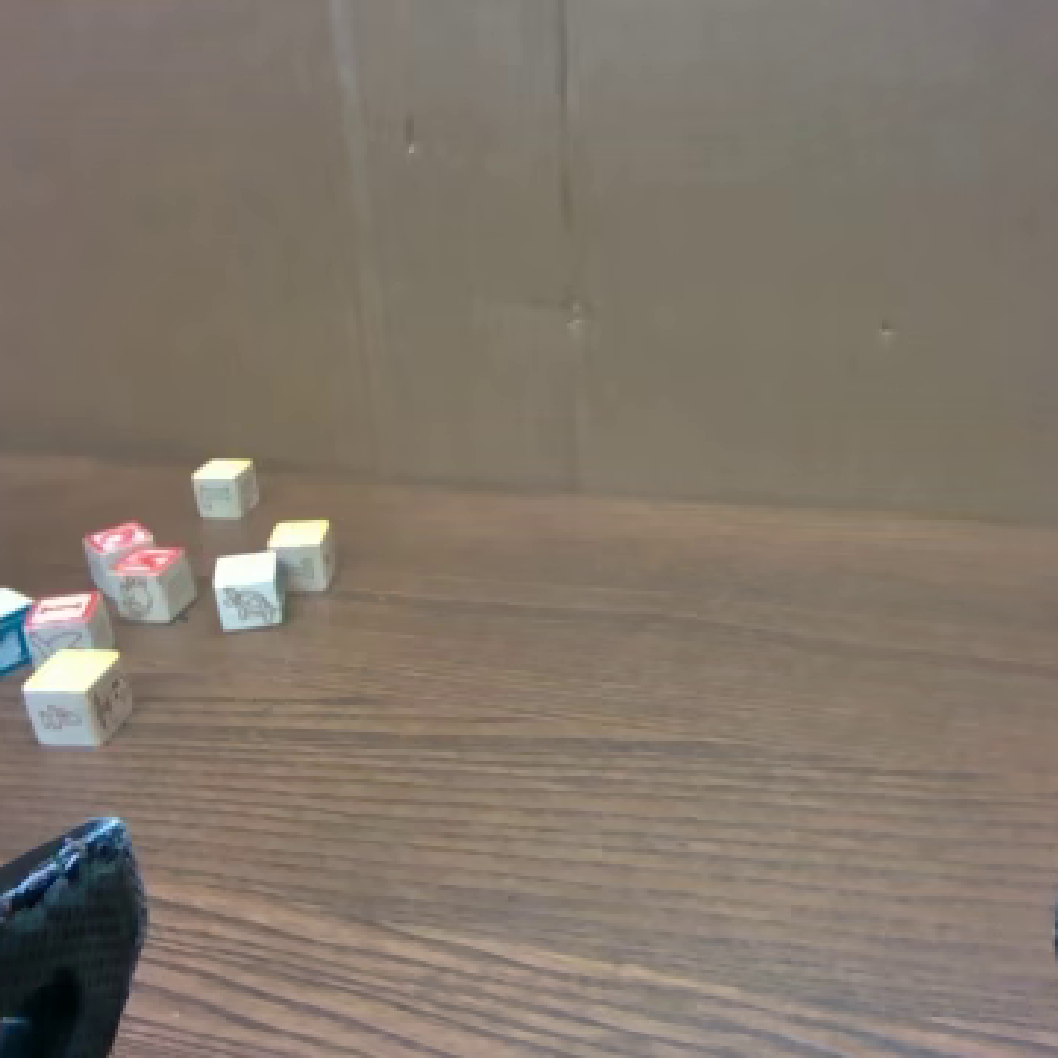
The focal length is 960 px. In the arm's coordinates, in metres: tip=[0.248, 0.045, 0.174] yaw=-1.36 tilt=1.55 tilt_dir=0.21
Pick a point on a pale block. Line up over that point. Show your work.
Pale block: pixel (77, 692)
Spot straight below the gripper: below the picture
Error right in the picture ≈ -0.223 m
Error up in the picture ≈ 0.257 m
Picture right, in the arm's axes = (cos(yaw), sin(yaw)) = (cos(-1.36), sin(-1.36)) = (0.209, -0.978)
Picture up, in the arm's axes = (-sin(yaw), cos(yaw)) = (0.978, 0.209)
Move = error right × picture right + error up × picture up = -0.223 × (0.209, -0.978) + 0.257 × (0.978, 0.209) = (0.205, 0.272) m
Goal = tip + move = (0.248, 0.045) + (0.205, 0.272) = (0.453, 0.317) m
Distance to move = √(0.205² + 0.272²) = 0.341 m
Lined up before the move (within 0.02 m)? 0.341 ≥ 0.02, so no
